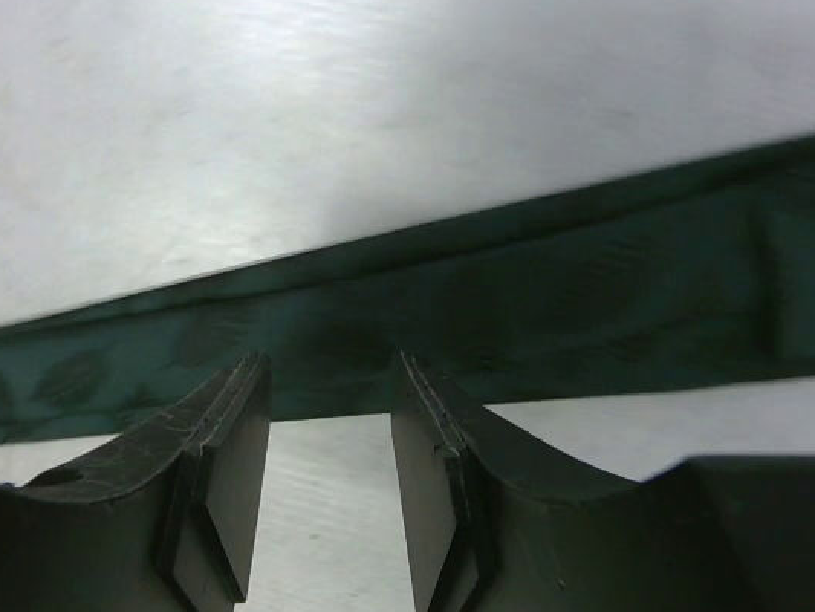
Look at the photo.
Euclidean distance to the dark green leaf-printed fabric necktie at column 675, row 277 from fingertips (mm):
96
